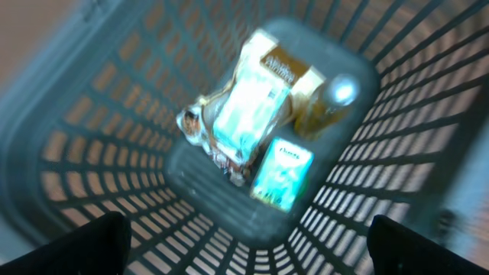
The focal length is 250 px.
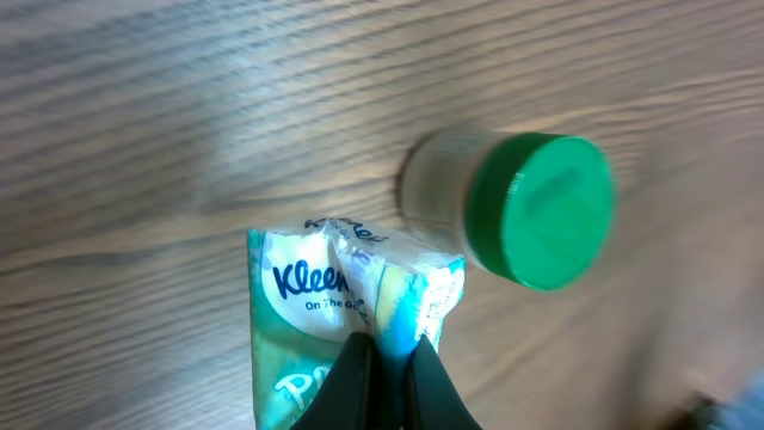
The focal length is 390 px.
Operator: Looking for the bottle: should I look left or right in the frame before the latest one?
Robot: right
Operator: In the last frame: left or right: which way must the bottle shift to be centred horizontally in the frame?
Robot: left
